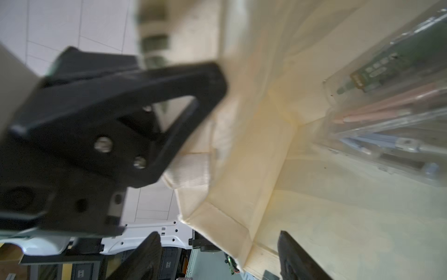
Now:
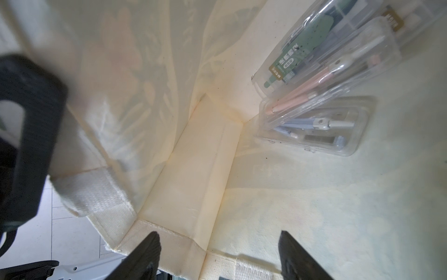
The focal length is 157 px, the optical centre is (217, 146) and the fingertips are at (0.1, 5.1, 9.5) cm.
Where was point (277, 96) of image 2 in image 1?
[352, 106]
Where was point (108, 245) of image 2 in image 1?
[181, 216]
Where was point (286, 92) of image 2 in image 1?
[365, 103]
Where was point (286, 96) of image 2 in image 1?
[366, 108]
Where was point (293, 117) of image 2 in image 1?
[371, 131]
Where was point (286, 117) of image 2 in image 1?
[362, 130]
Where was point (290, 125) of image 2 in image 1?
[363, 139]
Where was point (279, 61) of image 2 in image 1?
[366, 69]
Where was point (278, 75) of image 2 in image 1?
[359, 83]
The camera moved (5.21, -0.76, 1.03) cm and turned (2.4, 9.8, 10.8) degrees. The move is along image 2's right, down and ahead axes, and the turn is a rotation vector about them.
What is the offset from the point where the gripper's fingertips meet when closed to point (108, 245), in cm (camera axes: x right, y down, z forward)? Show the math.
Match in image 1: (181, 216)
Lens distortion: small
Without the rotation = (181, 216) rotated by (-2.4, -9.8, -10.8) degrees = (166, 236)
Parallax in x = 166 - 108 = 58 px
Pixels from centre = 166 - 217 = -51 px
Depth = (focal length * move right - pixels from centre * move ahead) / parallax = (157 * 5.21 - (-51) * 1.03) / 58 = (817.97 - (-52.53)) / 58 = 870.5 / 58 = 15.0 cm
Right of the camera ~ -10.5 cm
Down from the camera ~ 8.8 cm
Offset = (right, down, depth) - fingertips = (-10.5, 8.8, 15.0) - (0.1, 5.1, 9.5) = (-10.6, 3.7, 5.5) cm
Between the fingers? no
